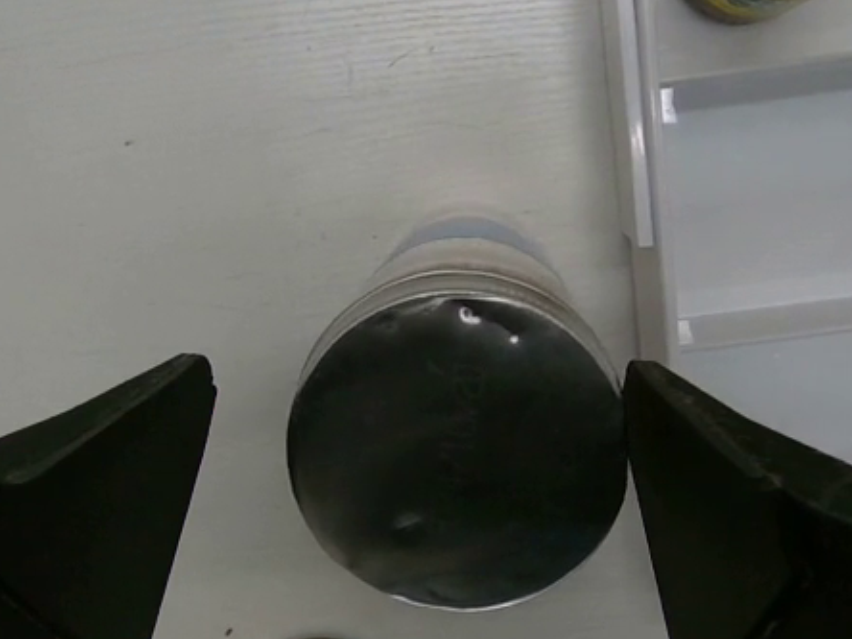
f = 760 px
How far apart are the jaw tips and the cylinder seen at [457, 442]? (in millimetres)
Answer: approx 27 millimetres
